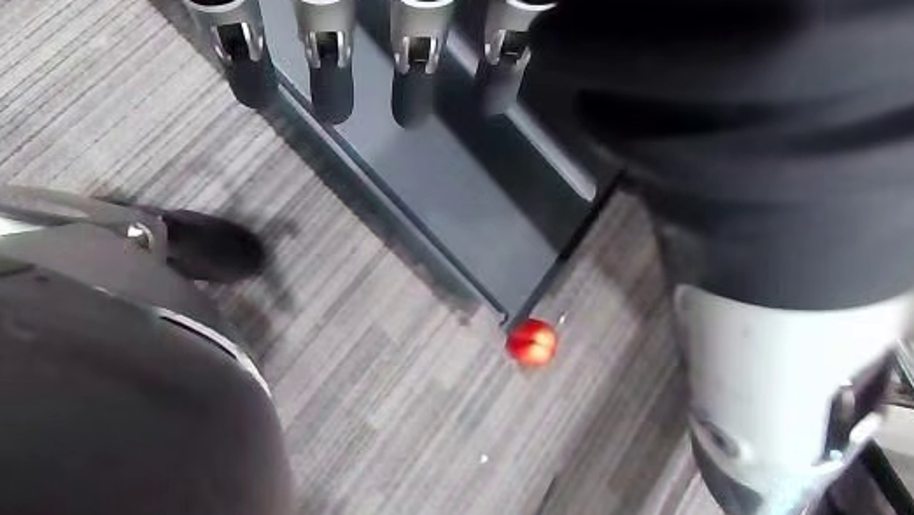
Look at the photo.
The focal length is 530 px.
the small red ball span across: 59 millimeters
estimated depth of the small red ball: 665 millimeters
